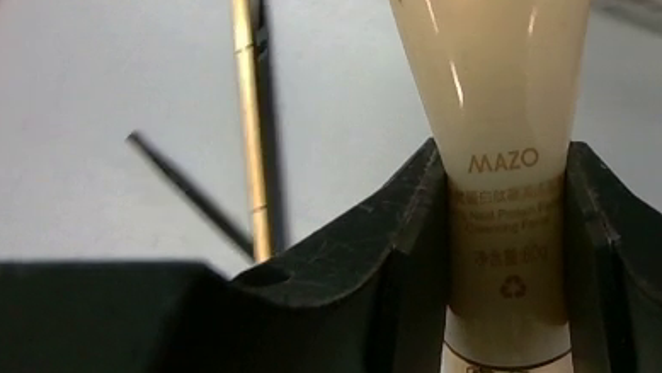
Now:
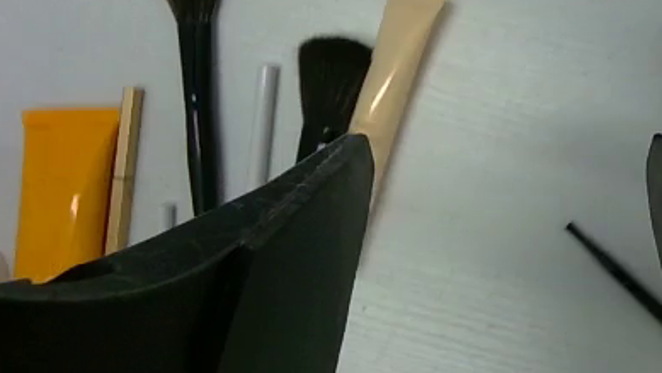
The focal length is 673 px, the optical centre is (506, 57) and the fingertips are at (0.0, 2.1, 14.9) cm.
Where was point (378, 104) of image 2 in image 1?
out of view
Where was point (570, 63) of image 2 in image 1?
out of view
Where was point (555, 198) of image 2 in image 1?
[119, 110]
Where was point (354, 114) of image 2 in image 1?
out of view
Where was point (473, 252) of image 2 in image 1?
[39, 157]
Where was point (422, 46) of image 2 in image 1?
out of view
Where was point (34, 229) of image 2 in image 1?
out of view
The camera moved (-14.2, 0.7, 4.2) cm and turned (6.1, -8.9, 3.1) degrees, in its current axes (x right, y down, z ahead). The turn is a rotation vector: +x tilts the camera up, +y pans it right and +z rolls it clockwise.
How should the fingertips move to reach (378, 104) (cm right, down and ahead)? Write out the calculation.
Same point in image 1: out of view, so can't triangulate
Depth by eye ≈ 27.1 cm
Right of the camera = (x − centre x) × depth ÷ focal length = (378 − 506) × 27.1 ÷ 673 = -5.2 cm
Down from the camera = (y − centre y) × depth ÷ focal length = (104 − 57) × 27.1 ÷ 673 = 1.9 cm
Offset = (right, down, depth) − fingertips = (-5.2, 1.9, 27.1) − (0.0, 2.1, 14.9) = (-5.2, -0.2, 12.2) cm
If I closed now, would that point be between the fingertips? no
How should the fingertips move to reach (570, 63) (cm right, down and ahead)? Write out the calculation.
Same point in image 1: out of view, so can't triangulate
Depth by eye ≈ 27.7 cm
Right of the camera = (x − centre x) × depth ÷ focal length = (570 − 506) × 27.7 ÷ 673 = 2.6 cm
Down from the camera = (y − centre y) × depth ÷ focal length = (63 − 57) × 27.7 ÷ 673 = 0.2 cm
Offset = (right, down, depth) − fingertips = (2.6, 0.2, 27.7) − (0.0, 2.1, 14.9) = (2.6, -1.9, 12.8) cm
If I closed now, would that point be between the fingertips? no
